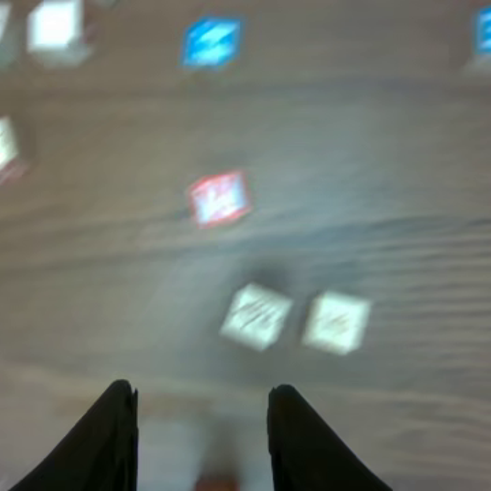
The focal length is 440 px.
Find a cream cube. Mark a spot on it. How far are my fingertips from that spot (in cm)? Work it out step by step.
Where the fingertips would meet: pixel (213, 406), depth ≈ 9.5 cm
Cream cube: pixel (259, 307), depth ≈ 27.7 cm
Ahead = object depth - fingertip depth = 27.7 - 9.5 = 18.2 cm
Right of the fingertips ≈ 2.9 cm
Down from the fingertips ≈ 0.5 cm
Straight-line distance = √(ahead² + right² + down²) = √(18.2² + 2.9² + 0.5²) = 18.4 cm
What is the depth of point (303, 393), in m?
0.299
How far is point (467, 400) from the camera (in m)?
0.288
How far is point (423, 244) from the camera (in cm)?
29.9
